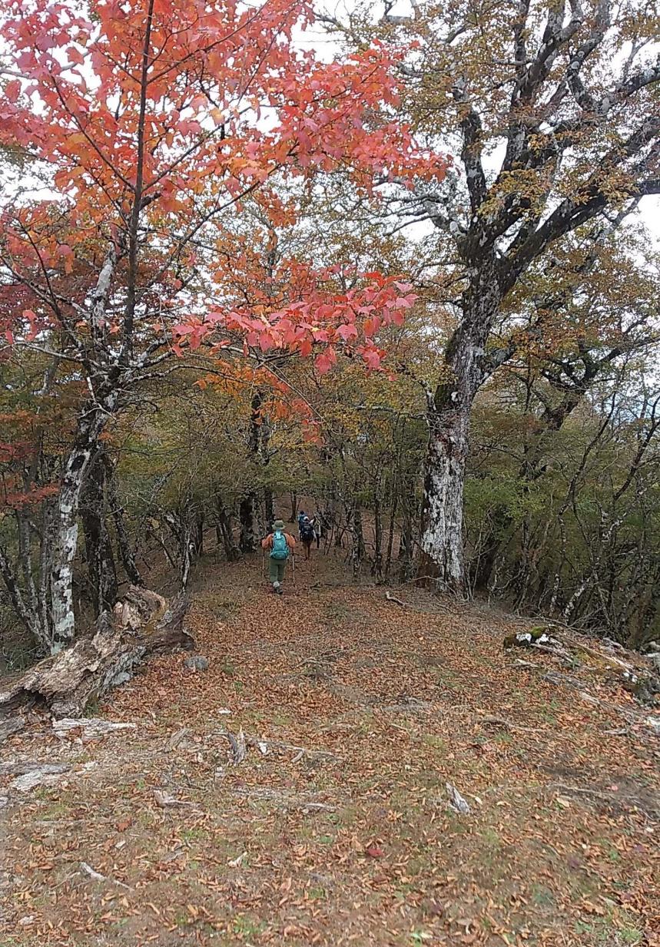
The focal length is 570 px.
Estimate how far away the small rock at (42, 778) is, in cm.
350.0
